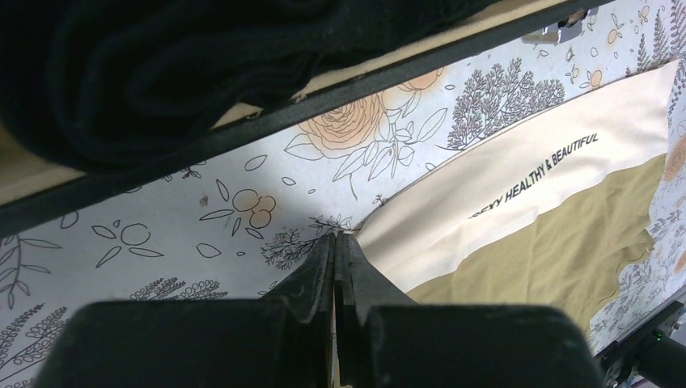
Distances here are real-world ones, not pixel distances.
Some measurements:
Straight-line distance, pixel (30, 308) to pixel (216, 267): 54 millimeters.
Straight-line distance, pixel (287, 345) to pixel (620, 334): 543 millimeters.
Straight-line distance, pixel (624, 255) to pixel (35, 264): 411 millimeters.
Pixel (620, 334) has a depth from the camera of 426 millimeters.
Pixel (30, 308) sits 104 millimeters from the camera.
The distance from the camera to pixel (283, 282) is 89 millimeters.
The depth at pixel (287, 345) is 38 millimeters.
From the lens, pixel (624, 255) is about 317 millimeters away.
